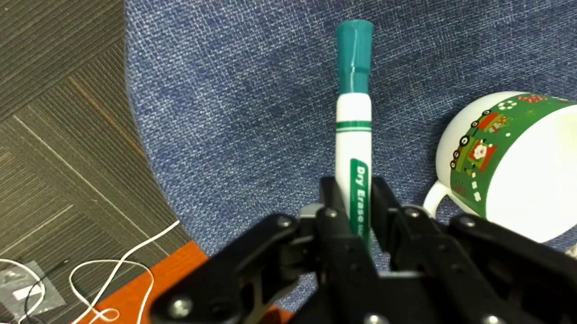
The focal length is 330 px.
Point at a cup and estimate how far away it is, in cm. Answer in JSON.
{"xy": [507, 147], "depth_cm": 23.5}
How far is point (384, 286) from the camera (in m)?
0.08
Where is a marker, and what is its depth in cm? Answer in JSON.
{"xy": [353, 156], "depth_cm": 15.7}
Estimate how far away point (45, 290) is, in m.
1.15
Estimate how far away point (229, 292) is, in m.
0.09
